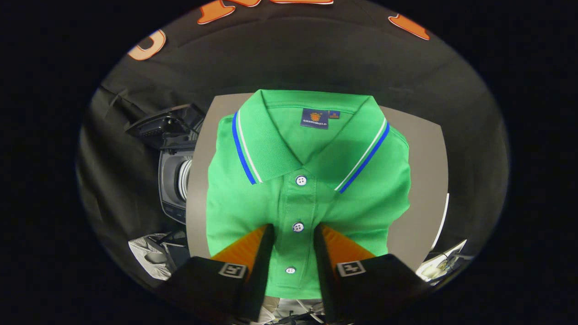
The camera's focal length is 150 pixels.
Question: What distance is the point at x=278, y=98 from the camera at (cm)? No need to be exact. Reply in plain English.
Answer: From where the picture was taken, the point at x=278, y=98 is about 16 cm away.

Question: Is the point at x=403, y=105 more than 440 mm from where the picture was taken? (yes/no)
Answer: Yes

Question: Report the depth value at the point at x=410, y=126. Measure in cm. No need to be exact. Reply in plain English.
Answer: The point at x=410, y=126 lies at roughly 15 cm from the camera.

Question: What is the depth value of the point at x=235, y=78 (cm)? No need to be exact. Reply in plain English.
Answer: From where the picture was taken, the point at x=235, y=78 is about 55 cm away.

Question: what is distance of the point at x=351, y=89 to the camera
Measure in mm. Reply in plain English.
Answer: The depth of the point at x=351, y=89 is 596 mm.

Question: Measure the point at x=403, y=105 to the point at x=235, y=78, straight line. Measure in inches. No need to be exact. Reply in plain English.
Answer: Going straight from the point at x=403, y=105 to the point at x=235, y=78 covers 37 in.

